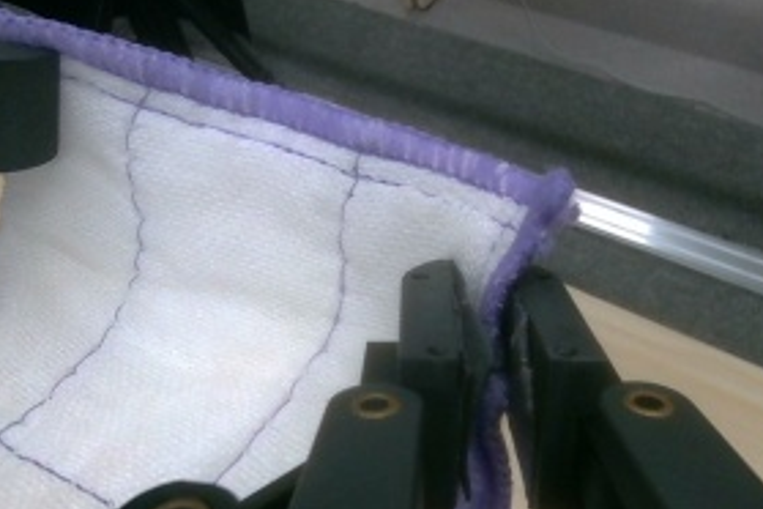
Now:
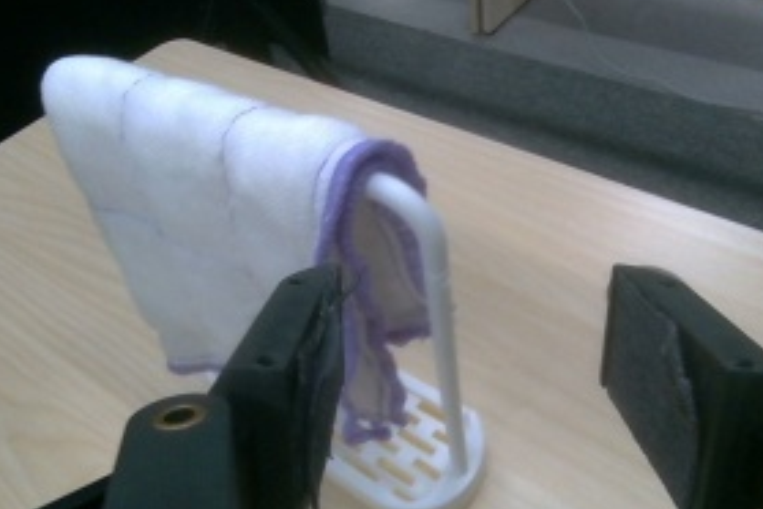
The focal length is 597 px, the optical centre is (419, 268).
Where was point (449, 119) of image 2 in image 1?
[384, 107]
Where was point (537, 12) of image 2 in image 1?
out of view
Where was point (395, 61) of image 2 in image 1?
[322, 39]
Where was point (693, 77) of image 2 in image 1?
[636, 63]
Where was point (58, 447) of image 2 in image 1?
out of view
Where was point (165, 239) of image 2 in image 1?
out of view
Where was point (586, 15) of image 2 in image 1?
out of view
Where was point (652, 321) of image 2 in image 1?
on the gripper
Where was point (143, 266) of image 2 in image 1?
out of view
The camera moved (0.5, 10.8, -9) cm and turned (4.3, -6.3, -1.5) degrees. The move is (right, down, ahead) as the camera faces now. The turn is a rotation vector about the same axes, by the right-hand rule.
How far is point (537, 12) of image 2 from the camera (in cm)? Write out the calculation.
Same point in image 1: out of view, so can't triangulate
Depth: about 178.3 cm
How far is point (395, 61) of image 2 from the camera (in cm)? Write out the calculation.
Same point in image 1: (322, 39)
Lens distortion: small
Without the rotation = (322, 39) rotated by (-4.3, 6.3, 1.5) degrees = (395, 90)
Parallax in y = 90 - 61 = 29 px
Pixels from centre = 90 - 268 = -178 px
Depth = (focal length * move down - pixels from centre * move ahead) / parallax = (597 * 10.8 - (-178) * (-9)) / 29 = (6447.6 - 1602) / 29 = 4845.6 / 29 = 167.1 cm
